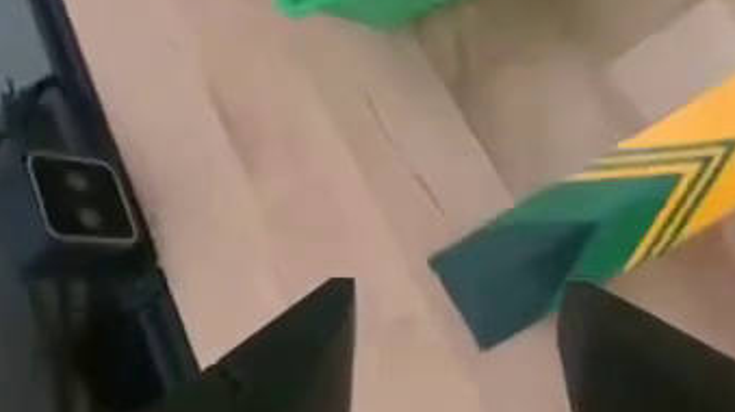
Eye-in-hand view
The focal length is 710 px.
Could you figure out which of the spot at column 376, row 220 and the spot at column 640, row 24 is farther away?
spot at column 376, row 220
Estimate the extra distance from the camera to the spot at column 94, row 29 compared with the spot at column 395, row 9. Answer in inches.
4.0
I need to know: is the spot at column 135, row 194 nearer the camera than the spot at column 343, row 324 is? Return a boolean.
false
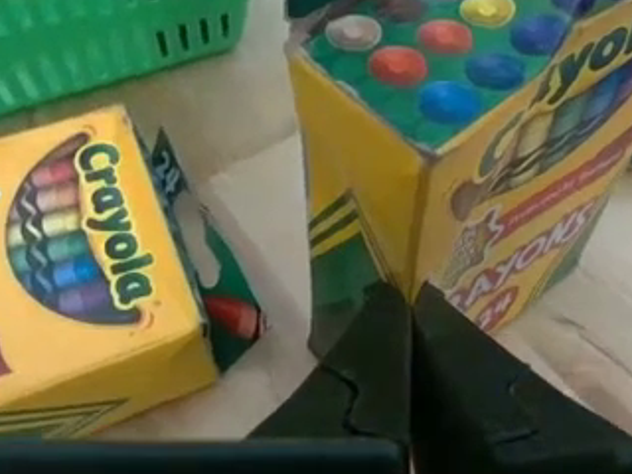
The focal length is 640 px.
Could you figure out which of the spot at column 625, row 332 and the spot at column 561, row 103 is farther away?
spot at column 625, row 332
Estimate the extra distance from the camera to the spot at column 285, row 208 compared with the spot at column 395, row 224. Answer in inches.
4.0
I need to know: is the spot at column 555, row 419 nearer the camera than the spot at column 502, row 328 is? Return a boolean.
true
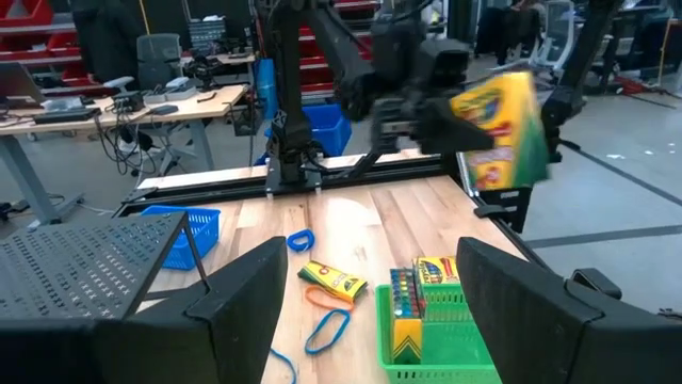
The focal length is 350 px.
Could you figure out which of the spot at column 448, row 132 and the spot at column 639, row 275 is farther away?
spot at column 639, row 275
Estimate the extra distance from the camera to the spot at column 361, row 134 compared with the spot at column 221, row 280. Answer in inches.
135.3
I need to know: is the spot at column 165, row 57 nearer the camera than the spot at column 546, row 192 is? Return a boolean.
false
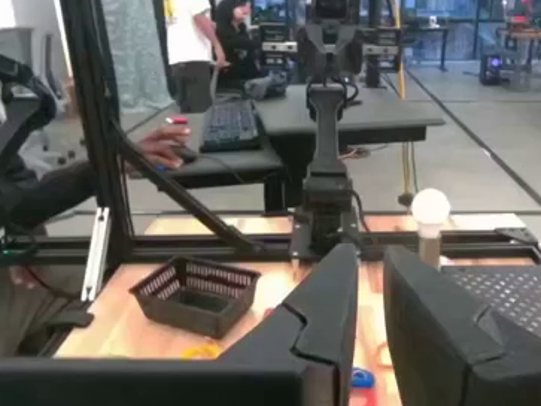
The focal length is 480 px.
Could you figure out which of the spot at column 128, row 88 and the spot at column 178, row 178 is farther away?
spot at column 128, row 88
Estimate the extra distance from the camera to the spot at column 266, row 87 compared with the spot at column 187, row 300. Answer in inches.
23.9
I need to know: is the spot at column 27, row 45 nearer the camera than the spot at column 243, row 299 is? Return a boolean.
false
